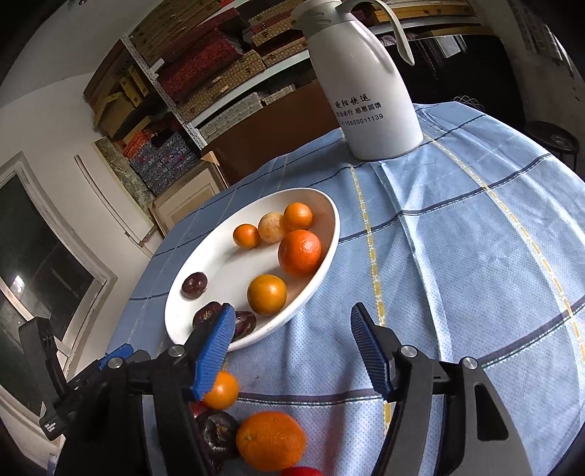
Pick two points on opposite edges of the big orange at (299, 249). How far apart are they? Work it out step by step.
Actual span ≈ 4.2 cm
Edges: (299, 229), (299, 275)
Span in pixels = 275 − 229 = 46 px
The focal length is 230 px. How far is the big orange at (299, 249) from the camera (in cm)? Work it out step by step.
Depth = focal length × actual span / span in pixels = 230 × 4.2 / 46 = 21.0 cm
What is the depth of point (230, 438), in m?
0.120
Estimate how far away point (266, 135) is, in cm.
107.0
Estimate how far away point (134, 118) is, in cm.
105.8
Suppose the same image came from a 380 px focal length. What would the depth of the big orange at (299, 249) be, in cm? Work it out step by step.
Depth = focal length × actual span / span in pixels = 380 × 4.2 / 46 = 34.7 cm
